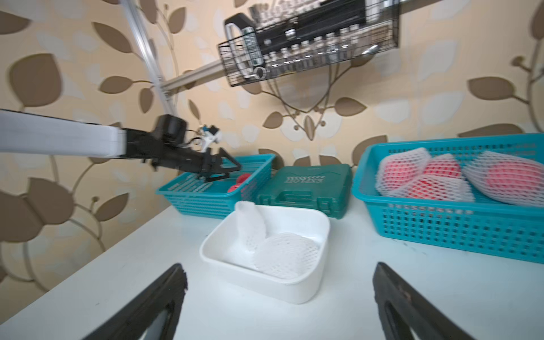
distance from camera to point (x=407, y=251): 0.34 m
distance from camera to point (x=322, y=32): 0.35 m
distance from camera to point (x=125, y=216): 0.69 m
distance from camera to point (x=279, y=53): 0.41 m
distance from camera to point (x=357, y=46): 0.34 m
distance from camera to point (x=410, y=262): 0.32 m
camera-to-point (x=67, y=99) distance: 0.57 m
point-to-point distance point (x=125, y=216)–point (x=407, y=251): 0.86 m
